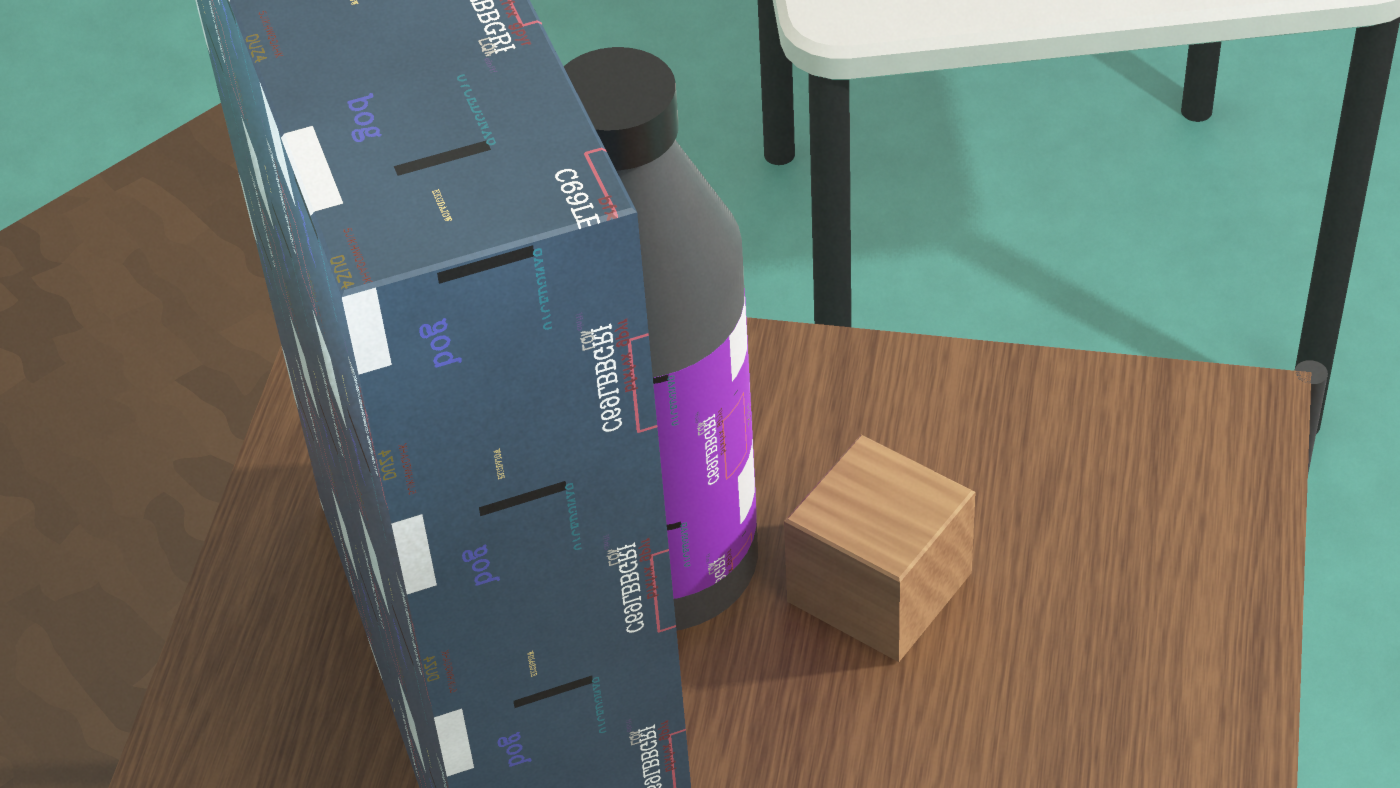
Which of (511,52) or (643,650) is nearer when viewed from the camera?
(511,52)

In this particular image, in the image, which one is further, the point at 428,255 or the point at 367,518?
the point at 367,518

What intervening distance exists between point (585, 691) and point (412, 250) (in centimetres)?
14.0

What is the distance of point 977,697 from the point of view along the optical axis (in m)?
0.716

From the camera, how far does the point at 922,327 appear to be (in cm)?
218.3

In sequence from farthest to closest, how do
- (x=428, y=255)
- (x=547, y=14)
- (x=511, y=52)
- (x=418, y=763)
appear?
(x=547, y=14), (x=418, y=763), (x=511, y=52), (x=428, y=255)

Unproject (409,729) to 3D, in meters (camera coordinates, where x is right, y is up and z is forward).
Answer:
(-0.075, -0.086, 0.666)

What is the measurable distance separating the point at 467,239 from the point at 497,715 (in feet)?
0.452

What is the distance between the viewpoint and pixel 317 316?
53.7 cm

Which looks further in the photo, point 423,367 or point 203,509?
point 203,509

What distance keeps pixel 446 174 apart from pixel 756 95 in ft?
6.324

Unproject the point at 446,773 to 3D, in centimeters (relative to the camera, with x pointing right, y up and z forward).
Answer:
(-5.6, -8.4, 57.1)

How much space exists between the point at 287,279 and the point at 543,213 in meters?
0.149

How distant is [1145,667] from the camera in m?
0.720

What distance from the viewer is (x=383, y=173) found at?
18.83 inches

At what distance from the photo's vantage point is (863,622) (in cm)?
72.2

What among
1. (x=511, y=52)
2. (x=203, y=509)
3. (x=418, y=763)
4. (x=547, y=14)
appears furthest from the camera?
(x=547, y=14)

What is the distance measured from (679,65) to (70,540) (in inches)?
53.53

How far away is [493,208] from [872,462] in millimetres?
273

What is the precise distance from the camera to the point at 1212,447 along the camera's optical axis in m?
0.772

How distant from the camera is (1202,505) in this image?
2.484 ft

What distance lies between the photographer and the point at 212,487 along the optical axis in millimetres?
1155

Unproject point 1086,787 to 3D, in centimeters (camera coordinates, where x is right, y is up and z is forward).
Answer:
(10.4, -10.6, 69.5)
